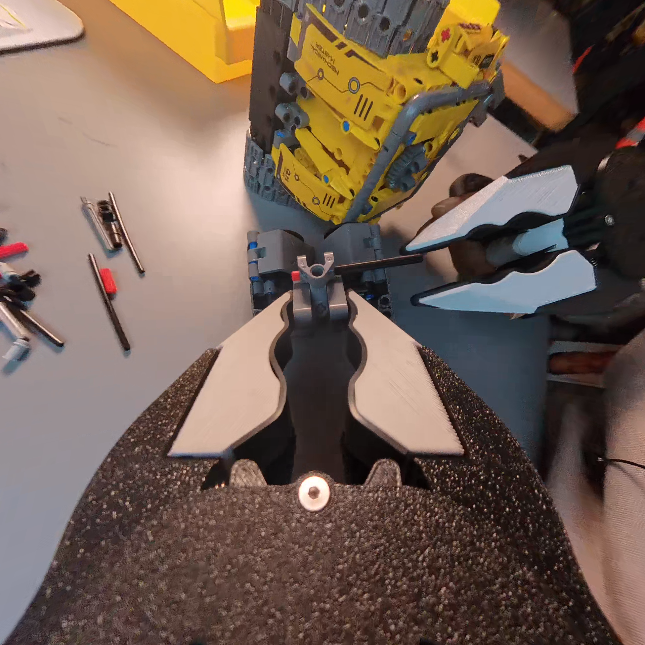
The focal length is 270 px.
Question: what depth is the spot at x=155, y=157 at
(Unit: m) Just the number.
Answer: 0.209

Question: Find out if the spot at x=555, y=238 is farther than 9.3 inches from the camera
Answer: No

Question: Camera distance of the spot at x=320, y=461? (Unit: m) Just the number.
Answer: 0.157

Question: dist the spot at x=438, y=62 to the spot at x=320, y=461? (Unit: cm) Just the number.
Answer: 21.9

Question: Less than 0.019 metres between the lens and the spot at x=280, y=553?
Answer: No

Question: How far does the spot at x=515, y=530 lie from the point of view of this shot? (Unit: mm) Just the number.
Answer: 51

